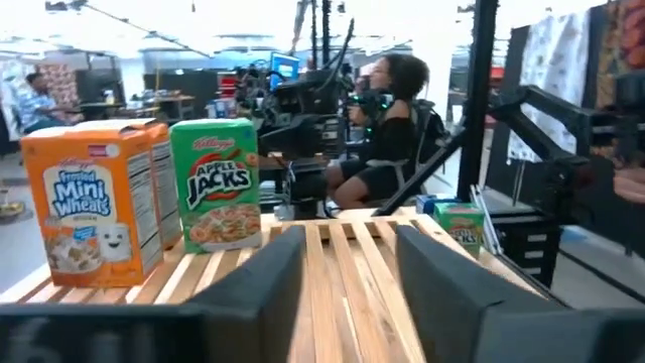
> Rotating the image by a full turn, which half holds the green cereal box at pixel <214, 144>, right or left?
left
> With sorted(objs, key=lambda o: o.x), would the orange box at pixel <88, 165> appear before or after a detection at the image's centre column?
before
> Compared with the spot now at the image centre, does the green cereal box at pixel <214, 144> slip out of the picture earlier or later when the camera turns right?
earlier
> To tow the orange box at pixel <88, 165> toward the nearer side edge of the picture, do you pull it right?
no
